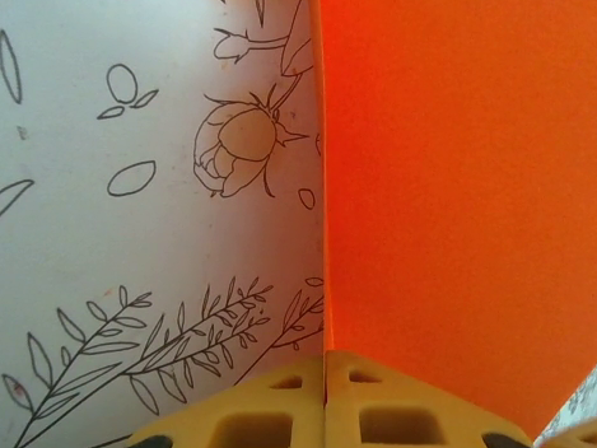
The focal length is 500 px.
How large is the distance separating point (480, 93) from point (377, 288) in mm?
44

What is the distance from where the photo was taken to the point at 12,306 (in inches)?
2.68

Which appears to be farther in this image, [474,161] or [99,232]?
[474,161]

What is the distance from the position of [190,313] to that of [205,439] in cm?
2.8

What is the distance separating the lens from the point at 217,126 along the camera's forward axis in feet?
0.28

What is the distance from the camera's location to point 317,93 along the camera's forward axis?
0.332 feet

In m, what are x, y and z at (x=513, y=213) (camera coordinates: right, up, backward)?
(0.042, 0.002, -0.096)

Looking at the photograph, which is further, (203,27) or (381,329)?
(381,329)

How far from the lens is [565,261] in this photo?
97mm

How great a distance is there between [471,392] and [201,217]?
6.9 centimetres

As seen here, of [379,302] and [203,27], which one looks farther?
[379,302]

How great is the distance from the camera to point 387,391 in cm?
7.6

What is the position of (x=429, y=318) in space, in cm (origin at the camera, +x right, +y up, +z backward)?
(2.7, -2.0, -10.5)

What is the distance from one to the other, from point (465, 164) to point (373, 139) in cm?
1.8

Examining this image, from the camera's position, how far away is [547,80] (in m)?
0.09

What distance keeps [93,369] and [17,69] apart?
4.5cm

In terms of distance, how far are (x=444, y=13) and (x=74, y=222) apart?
0.07 m

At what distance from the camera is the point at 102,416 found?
8.1 centimetres

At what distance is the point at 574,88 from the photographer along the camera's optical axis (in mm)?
89

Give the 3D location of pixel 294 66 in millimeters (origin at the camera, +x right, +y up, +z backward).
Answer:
(-1, 31, -96)

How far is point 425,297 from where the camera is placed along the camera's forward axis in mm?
104
